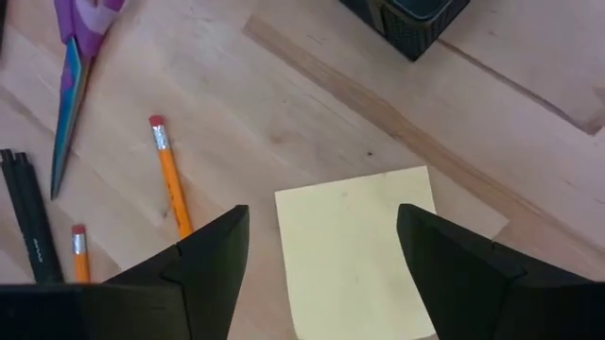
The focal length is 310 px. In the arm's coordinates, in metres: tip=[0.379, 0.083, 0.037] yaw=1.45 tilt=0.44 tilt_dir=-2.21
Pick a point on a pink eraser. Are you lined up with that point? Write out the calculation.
Pink eraser: at (157, 121)
Where the gripper would land: (356, 194)
Error right in the image: about -0.118 m
Error up in the image: about 0.035 m
Image right, in the arm's axes = (cos(yaw), sin(yaw)) = (cos(1.45), sin(1.45)) = (0.121, 0.993)
Image up, in the arm's axes = (-sin(yaw), cos(yaw)) = (-0.993, 0.121)
Move = error right * image right + error up * image up = -0.118 * (0.121, 0.993) + 0.035 * (-0.993, 0.121) = (-0.049, -0.113) m
Goal = tip + move = (0.379, 0.083) + (-0.049, -0.113) = (0.330, -0.030) m
Distance to move = sqrt((-0.049)^2 + (-0.113)^2) = 0.123 m
Lined up (within 0.02 m)? 0.123 >= 0.02, so no
